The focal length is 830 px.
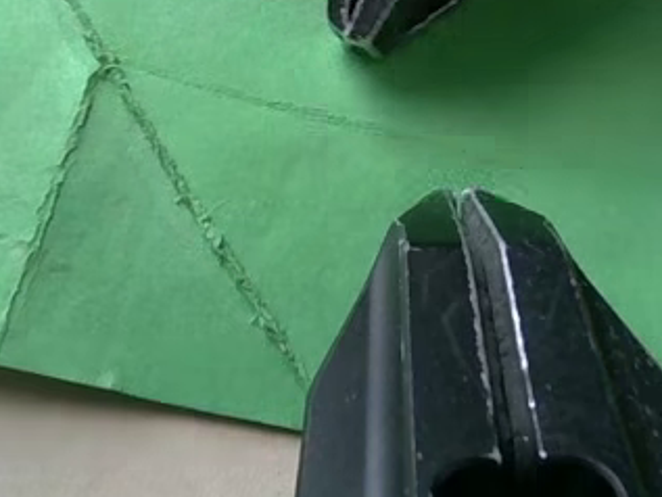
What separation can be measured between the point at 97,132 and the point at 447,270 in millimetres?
58

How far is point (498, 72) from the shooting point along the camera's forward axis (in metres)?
0.113

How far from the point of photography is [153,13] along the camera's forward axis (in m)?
0.115

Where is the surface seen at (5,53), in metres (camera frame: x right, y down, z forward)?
(-0.044, -0.027, 0.113)

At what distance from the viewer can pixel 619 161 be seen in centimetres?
10.7

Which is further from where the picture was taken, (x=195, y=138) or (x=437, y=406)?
(x=195, y=138)

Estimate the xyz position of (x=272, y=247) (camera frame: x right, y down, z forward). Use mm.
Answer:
(-7, 0, 102)

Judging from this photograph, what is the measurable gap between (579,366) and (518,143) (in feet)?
0.166

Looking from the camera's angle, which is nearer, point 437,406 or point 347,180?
point 437,406

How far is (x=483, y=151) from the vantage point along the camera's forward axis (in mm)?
108

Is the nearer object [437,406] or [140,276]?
[437,406]

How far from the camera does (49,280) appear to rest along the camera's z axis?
0.101m

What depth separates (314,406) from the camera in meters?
0.069

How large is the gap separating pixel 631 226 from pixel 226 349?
5.3cm

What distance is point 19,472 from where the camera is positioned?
0.310ft

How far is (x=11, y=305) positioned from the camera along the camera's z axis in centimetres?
10.0

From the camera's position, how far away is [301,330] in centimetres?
9.8

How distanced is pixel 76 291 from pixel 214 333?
0.68 inches

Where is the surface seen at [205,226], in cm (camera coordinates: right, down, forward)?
(-1.5, -0.3, 10.4)

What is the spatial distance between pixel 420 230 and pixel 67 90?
5.6 centimetres
